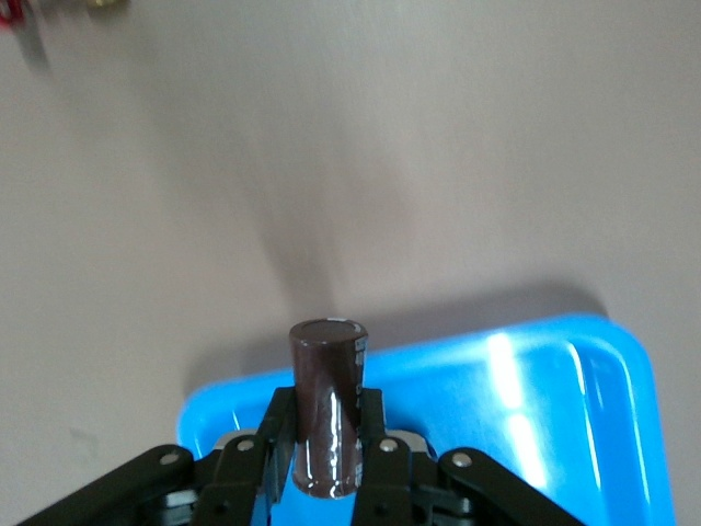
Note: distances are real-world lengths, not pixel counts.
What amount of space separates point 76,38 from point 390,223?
0.210 m

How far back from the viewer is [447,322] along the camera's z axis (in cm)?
24.9

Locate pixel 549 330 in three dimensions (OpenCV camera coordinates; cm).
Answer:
(9.8, 3.1, 21.1)

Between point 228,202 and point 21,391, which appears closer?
point 228,202

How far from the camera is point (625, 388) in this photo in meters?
0.214

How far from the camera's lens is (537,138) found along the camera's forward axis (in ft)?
0.740

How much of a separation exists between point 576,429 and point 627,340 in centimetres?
7.2

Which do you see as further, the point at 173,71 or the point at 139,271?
the point at 139,271

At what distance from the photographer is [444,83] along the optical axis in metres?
0.226

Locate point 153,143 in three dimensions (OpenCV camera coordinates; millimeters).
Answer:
(-118, -73, 249)

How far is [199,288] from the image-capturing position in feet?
0.861

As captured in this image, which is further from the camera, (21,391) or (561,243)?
(21,391)

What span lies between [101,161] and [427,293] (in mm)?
211

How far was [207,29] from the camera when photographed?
9.21 inches

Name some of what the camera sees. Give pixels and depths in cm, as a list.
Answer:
- electrolytic capacitor [326, 406]: 14.3 cm

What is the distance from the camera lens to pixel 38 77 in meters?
0.250

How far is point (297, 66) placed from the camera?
23.3 cm

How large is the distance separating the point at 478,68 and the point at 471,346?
0.478 feet
